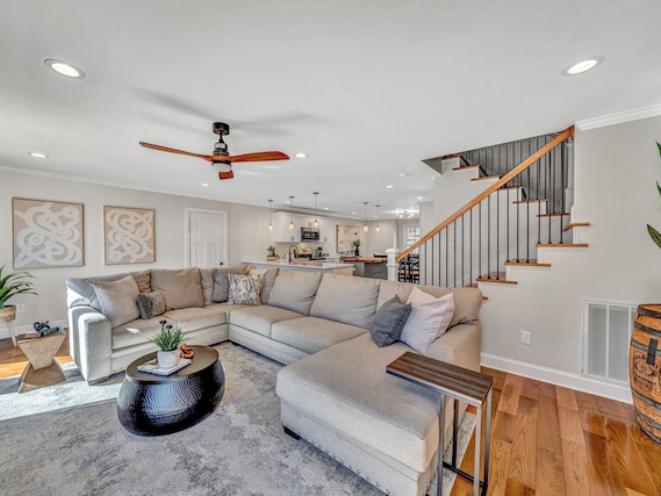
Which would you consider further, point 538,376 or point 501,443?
point 538,376

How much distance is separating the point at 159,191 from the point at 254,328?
387 cm

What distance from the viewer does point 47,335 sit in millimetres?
2750

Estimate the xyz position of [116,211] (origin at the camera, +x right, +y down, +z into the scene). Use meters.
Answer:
(-3.78, -0.63, 4.78)

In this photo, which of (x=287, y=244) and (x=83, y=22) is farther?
(x=287, y=244)

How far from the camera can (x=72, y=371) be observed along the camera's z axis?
9.01ft

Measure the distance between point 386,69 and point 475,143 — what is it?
1834mm

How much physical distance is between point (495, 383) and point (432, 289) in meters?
1.15

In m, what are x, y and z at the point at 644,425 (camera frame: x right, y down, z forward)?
(2.14, 1.22, 2.01)

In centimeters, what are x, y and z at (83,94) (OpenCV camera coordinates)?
(-178, -110, 194)

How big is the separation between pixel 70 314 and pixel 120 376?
916mm

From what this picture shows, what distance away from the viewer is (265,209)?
7552 millimetres

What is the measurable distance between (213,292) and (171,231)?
255 centimetres

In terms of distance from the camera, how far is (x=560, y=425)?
211 cm

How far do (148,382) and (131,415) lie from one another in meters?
0.24

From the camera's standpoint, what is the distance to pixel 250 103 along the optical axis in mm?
2134

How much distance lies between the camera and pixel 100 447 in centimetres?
174

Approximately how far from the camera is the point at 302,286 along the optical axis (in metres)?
3.46

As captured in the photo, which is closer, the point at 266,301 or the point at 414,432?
the point at 414,432

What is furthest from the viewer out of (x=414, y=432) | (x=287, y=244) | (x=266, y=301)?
(x=287, y=244)

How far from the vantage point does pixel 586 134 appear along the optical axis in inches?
103

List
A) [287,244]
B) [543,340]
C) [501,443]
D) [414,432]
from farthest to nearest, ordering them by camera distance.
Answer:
[287,244], [543,340], [501,443], [414,432]

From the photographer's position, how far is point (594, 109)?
2.36 meters
